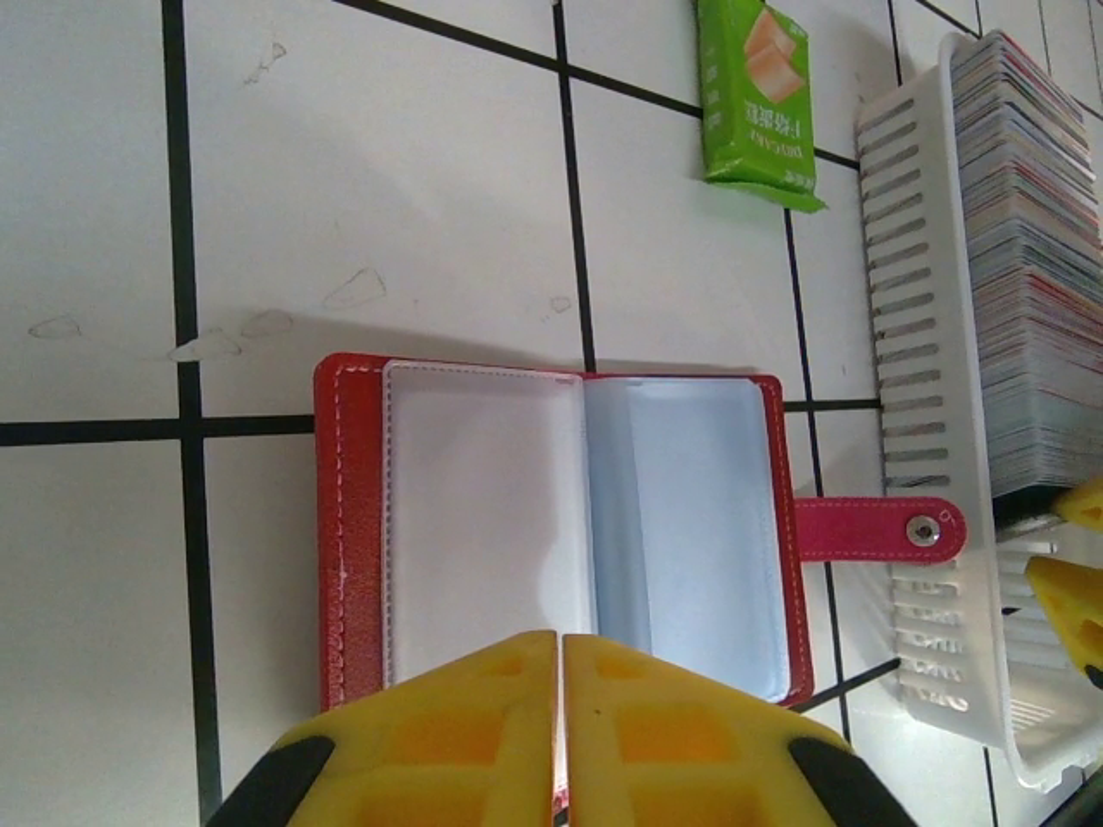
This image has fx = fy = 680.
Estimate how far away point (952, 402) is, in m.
0.238
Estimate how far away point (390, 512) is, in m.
0.135
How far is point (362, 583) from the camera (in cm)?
13.1
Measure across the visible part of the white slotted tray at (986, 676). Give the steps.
Physical size: about 25.2 cm
Edges: (880, 98), (1019, 779)
Size in pixels = sqrt((1019 - 880)^2 + (779 - 98)^2) = 695 px
